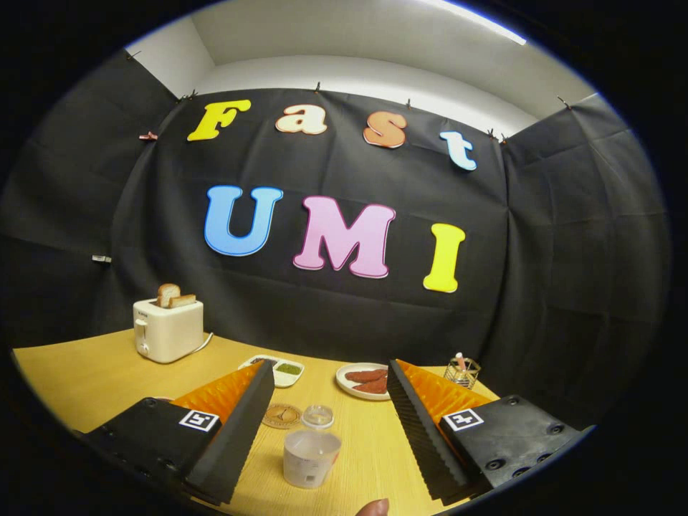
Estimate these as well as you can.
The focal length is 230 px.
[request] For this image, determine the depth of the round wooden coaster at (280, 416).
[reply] 12.3 inches.
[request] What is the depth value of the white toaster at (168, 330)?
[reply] 16.6 inches.
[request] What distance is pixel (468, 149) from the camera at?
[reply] 36.2 inches.
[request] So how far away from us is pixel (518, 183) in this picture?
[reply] 32.9 inches.
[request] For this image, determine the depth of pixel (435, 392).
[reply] 3.6 inches.
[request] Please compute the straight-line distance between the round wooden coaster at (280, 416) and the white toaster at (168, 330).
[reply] 13.8 inches.
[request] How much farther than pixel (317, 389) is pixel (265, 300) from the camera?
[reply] 14.1 inches.
